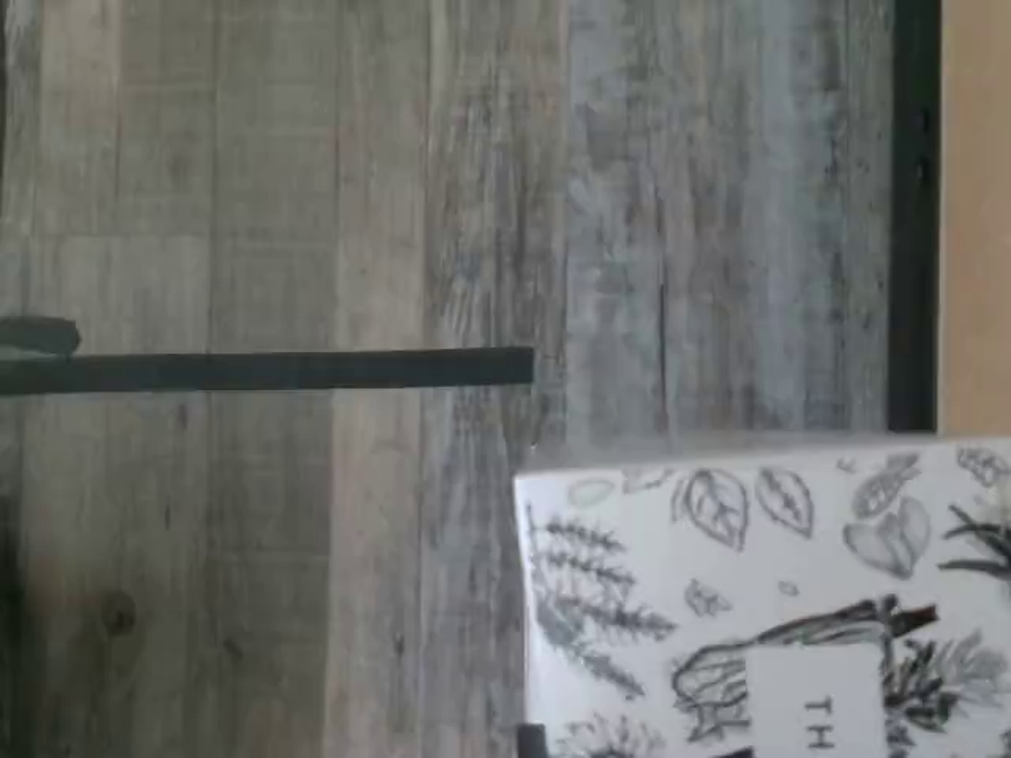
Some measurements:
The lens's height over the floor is 18.4 in.
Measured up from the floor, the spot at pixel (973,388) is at 2.9 in.
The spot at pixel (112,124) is 0.0 in above the floor.
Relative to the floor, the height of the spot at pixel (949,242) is 2.9 in.
